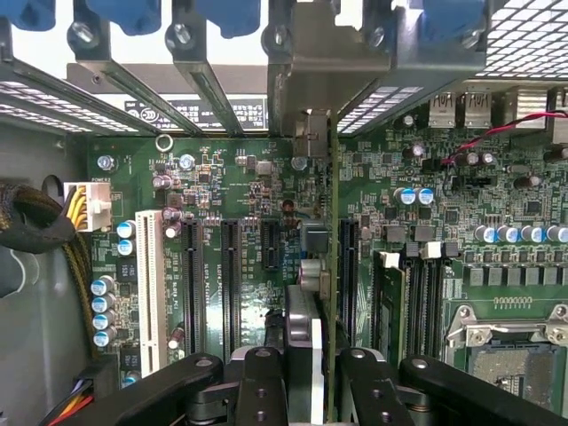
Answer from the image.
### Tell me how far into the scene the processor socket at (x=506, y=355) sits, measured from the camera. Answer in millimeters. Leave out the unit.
193

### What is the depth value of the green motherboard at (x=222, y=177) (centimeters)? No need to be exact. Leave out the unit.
18

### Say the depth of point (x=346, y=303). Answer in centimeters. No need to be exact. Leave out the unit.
18

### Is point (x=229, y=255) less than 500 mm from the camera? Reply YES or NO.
YES

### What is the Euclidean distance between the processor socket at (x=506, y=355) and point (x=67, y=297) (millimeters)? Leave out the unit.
236

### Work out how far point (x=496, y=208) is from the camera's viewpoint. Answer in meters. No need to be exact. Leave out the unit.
0.19

